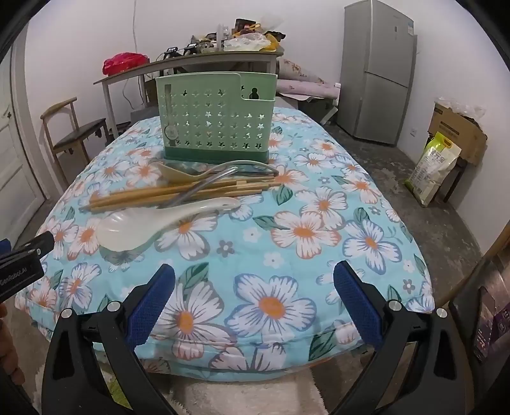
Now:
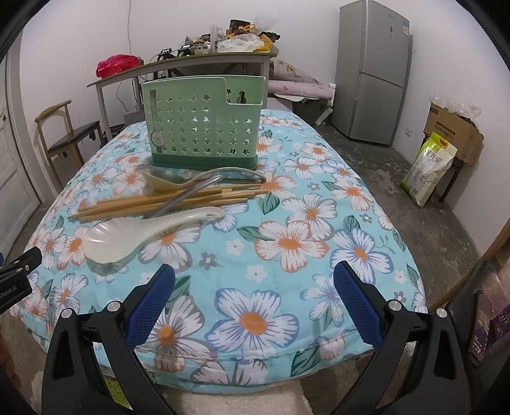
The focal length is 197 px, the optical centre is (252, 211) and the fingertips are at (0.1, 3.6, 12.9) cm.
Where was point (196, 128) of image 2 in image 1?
[210, 122]
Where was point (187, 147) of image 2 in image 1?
[201, 140]
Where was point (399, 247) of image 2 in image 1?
[406, 238]
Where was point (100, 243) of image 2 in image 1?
[114, 232]
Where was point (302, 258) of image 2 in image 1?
[316, 246]
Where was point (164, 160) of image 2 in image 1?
[177, 153]
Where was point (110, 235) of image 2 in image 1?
[125, 225]
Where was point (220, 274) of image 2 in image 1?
[238, 261]
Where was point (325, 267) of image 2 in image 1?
[339, 254]
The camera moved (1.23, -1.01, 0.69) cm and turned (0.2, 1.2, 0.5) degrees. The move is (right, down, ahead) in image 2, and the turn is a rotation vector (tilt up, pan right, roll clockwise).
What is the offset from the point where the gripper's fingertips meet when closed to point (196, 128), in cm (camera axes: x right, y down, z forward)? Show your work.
Match in image 1: (210, 122)
Lens distortion: small
Without the rotation = (210, 122) rotated by (-0.2, -1.2, -0.5) degrees = (205, 123)
Parallax in x = 205 - 196 = 9 px, too small to triangulate
Depth by eye ~ 25.3 cm
Right of the camera ~ -8.0 cm
Down from the camera ~ -11.7 cm
Offset = (right, down, depth) - fingertips = (-8.0, -11.7, 25.3) - (0.1, 3.6, 12.9) = (-8.1, -15.3, 12.4) cm
Between the fingers? no
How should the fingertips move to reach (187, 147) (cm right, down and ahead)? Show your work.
Match in image 1: (201, 140)
Lens distortion: small
Without the rotation = (201, 140) rotated by (-0.2, -1.2, -0.5) degrees = (196, 141)
Parallax in x = 196 - 187 = 9 px, too small to triangulate
Depth by eye ~ 27.2 cm
Right of the camera ~ -9.8 cm
Down from the camera ~ -9.6 cm
Offset = (right, down, depth) - fingertips = (-9.8, -9.6, 27.2) - (0.1, 3.6, 12.9) = (-9.9, -13.2, 14.3) cm
Between the fingers? no
